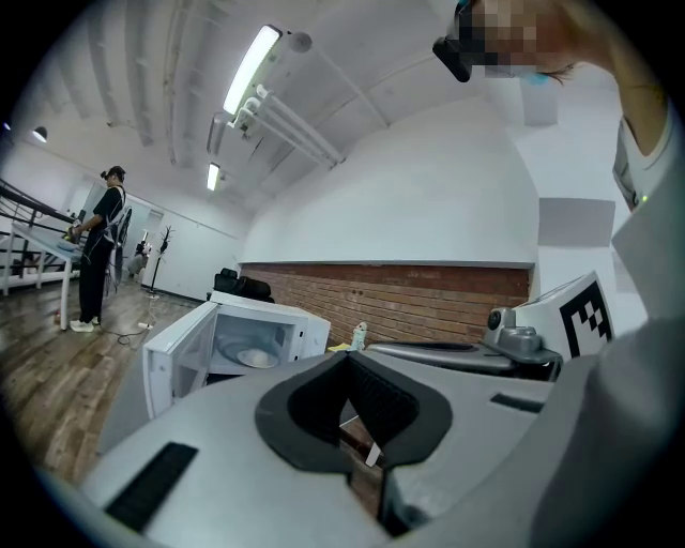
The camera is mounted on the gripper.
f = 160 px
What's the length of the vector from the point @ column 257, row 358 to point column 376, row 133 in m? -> It's about 2.35 meters.
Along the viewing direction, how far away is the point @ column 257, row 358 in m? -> That's 0.51 meters.
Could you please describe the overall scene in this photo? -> A grey gripper fills the foreground of a wide fisheye view of an indoor room with white walls, a strip of brick and a wood-look floor. A white microwave stands with its door open, and a person in dark clothing stands at a table on the left. Part of another person, with a blurred face, is visible at the upper right.
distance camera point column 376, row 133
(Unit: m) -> It's 1.57 meters away.
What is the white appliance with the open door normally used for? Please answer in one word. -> Heating
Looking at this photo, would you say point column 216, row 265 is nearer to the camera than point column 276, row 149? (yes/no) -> No.
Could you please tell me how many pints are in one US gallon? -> Eight pints
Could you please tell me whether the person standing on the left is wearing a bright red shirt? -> No, the person on the left is wearing dark clothing.
